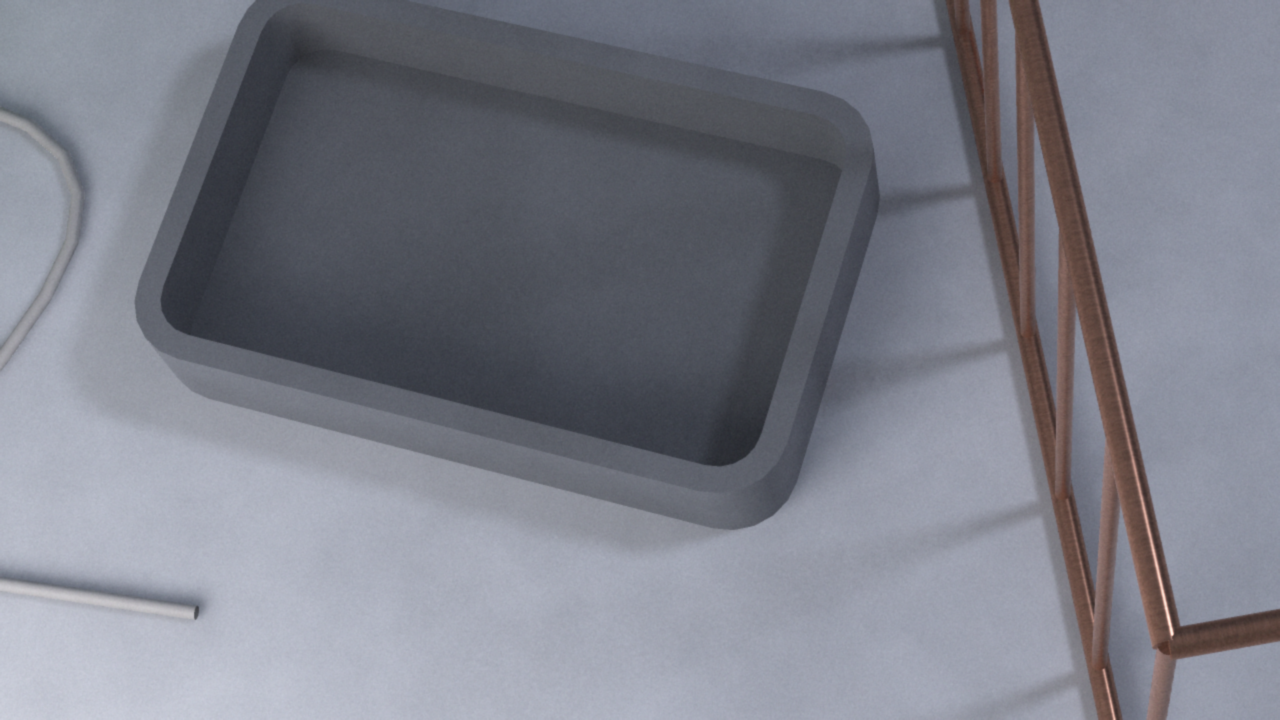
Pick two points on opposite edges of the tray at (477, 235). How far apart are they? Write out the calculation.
Physical size ≈ 18.3 cm
Edge pixels: (186, 160), (842, 329)
Apparent size = √((842 - 186)² + (329 - 160)²) = 677 px
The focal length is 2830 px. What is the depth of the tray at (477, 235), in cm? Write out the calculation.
Distance from the camera = focal length · physical size / apparent size = 2830 · 18.3 / 677 = 76.5 cm
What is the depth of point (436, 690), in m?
0.737
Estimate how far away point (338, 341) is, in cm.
77.2
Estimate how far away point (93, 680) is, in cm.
75.0
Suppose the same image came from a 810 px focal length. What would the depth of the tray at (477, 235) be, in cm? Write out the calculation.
Distance from the camera = focal length · physical size / apparent size = 810 · 18.3 / 677 = 21.9 cm
